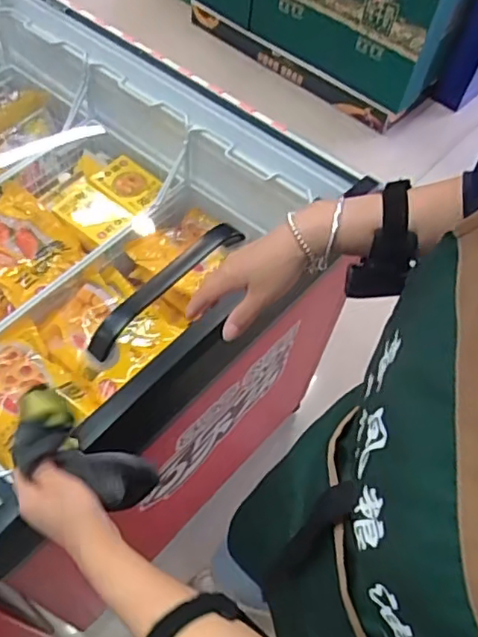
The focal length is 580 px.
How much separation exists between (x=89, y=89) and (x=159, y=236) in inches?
13.40

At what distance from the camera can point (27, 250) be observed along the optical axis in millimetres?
1057

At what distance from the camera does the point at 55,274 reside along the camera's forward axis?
1.055m

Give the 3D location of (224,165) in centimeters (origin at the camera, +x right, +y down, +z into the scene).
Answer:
(-3.3, -26.9, 108.4)

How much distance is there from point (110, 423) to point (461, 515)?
1.638 feet

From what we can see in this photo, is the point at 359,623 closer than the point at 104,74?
Yes

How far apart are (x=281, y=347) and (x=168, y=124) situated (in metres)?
0.463

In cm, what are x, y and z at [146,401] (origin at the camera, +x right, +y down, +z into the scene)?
(-11.5, 10.3, 70.2)

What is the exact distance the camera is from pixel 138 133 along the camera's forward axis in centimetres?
118.1

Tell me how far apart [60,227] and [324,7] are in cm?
160.7

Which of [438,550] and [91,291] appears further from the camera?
[91,291]

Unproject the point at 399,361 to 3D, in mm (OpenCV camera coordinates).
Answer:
(88, 25, 338)

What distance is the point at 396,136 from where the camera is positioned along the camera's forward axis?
97.94 inches

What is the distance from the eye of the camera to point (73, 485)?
51.5cm

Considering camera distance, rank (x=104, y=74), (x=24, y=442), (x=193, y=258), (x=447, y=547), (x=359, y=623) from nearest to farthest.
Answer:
(x=447, y=547) → (x=359, y=623) → (x=24, y=442) → (x=193, y=258) → (x=104, y=74)

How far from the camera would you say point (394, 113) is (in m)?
2.334

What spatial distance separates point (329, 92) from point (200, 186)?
54.42 inches

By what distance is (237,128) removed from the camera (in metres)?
1.038

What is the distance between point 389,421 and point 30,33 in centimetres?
121.4

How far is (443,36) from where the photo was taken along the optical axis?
217.6 cm

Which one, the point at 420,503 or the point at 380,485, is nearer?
the point at 420,503

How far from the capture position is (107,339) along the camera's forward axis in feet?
2.392

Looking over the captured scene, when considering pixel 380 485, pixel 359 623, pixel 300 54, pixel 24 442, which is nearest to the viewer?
pixel 380 485
